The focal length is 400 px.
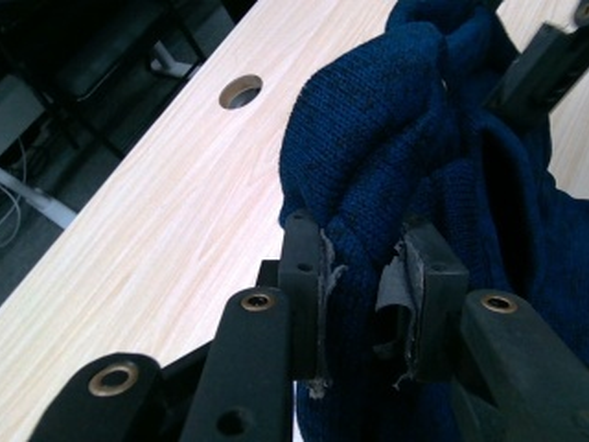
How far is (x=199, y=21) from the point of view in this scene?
1870 millimetres

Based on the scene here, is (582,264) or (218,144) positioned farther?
(218,144)

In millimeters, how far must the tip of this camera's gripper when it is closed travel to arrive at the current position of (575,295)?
153

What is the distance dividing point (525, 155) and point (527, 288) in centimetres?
6.6

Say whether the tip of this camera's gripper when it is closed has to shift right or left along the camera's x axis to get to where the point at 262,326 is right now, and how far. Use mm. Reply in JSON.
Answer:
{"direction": "left", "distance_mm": 23}

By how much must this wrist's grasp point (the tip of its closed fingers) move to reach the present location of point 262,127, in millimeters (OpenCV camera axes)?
(-47, -92, 258)

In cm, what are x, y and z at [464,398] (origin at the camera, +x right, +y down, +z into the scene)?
(3.1, 3.2, 7.1)

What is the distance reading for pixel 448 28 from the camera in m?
0.148

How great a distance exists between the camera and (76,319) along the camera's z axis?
0.333 meters

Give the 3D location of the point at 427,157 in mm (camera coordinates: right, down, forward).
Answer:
(33, -16, 96)

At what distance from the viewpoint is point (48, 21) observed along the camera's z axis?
1049 mm

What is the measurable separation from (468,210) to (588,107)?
0.753 feet

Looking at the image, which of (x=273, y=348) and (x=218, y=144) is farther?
(x=218, y=144)

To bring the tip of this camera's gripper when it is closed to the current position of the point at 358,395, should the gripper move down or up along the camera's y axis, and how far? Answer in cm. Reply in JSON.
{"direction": "down", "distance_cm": 3.3}

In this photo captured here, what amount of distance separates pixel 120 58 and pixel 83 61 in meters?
0.092

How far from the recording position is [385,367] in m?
0.091

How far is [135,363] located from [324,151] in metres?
0.056

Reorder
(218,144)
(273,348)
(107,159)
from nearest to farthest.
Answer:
(273,348)
(218,144)
(107,159)

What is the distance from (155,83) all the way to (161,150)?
1.541m

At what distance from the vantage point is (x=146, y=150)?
420 millimetres

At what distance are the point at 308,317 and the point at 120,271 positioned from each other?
30.5 cm

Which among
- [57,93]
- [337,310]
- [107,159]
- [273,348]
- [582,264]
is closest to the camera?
[273,348]

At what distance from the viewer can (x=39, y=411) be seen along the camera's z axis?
0.299 metres

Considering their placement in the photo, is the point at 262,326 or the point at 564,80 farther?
the point at 564,80

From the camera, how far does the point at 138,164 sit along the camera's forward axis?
0.412 metres

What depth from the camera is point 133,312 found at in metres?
0.314

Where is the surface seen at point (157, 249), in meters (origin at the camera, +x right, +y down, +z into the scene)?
(-0.114, 0.024, 0.340)
